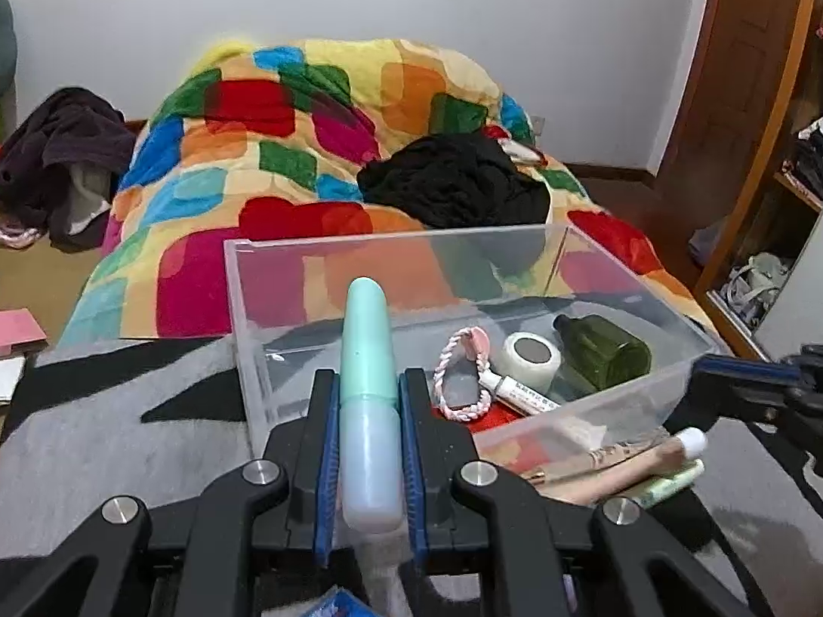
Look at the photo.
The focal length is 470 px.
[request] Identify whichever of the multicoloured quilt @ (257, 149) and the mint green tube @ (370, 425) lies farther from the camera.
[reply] The multicoloured quilt lies farther out.
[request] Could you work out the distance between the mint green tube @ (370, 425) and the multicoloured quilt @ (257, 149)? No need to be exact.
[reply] They're about 67 cm apart.
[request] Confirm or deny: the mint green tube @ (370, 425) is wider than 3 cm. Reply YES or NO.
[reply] NO
